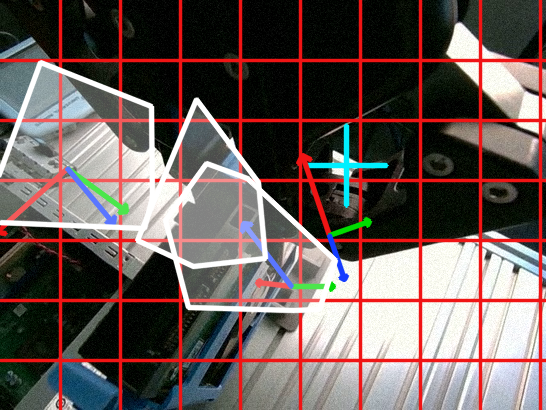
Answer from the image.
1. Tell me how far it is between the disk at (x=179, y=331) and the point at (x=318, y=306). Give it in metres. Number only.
0.356
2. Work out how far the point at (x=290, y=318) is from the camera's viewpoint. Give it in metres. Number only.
0.426
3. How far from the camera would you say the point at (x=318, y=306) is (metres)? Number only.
0.440
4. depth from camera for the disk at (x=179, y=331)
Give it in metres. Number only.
0.106
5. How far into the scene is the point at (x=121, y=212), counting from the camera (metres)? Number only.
0.498
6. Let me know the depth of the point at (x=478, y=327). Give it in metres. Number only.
0.433
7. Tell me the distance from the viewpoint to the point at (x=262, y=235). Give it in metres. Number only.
0.131
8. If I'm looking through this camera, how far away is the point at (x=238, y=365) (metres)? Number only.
0.403
